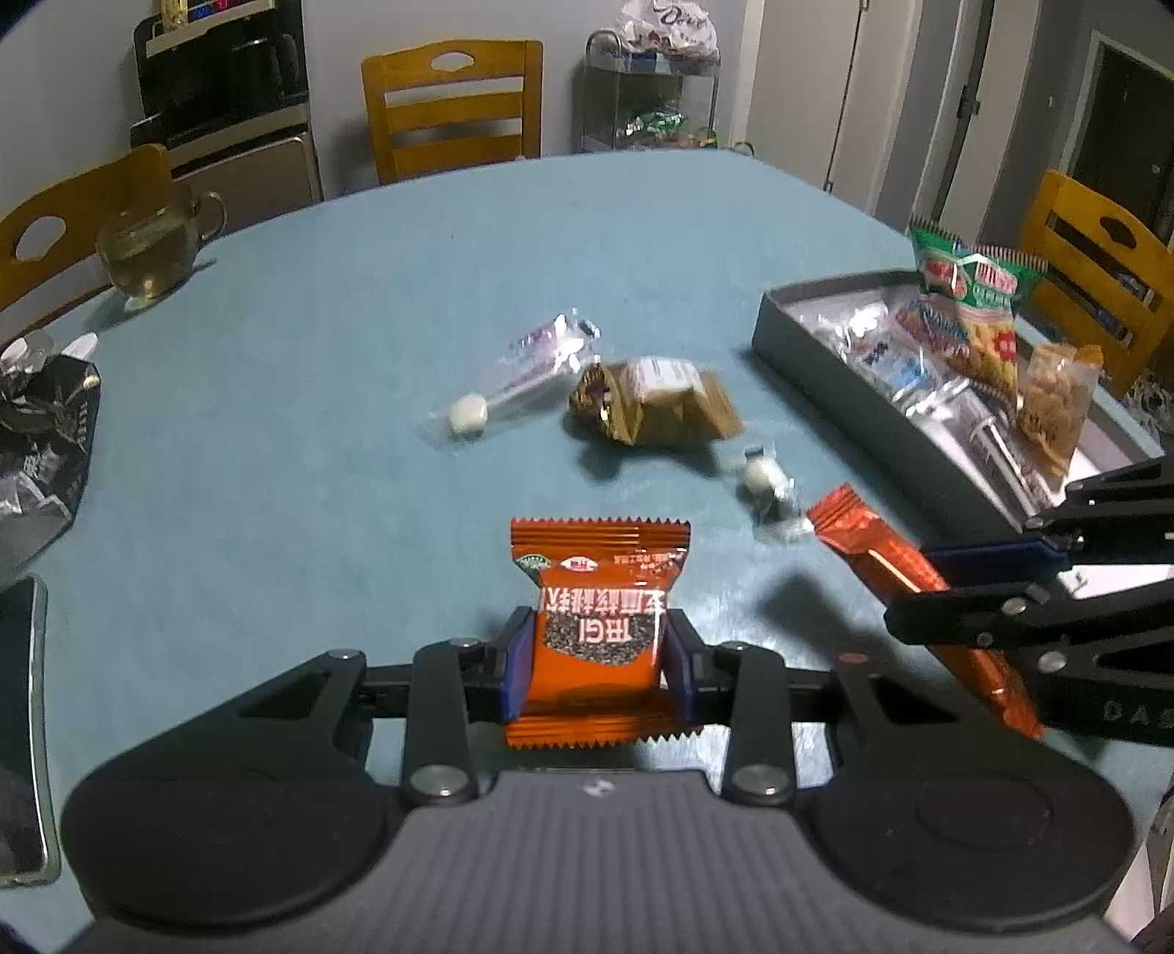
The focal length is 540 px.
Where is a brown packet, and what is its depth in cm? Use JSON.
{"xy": [662, 402], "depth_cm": 24.0}
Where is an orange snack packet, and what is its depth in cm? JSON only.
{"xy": [605, 577], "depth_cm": 14.5}
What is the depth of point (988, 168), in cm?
233.2
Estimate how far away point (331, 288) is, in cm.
36.7
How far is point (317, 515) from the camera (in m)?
0.23
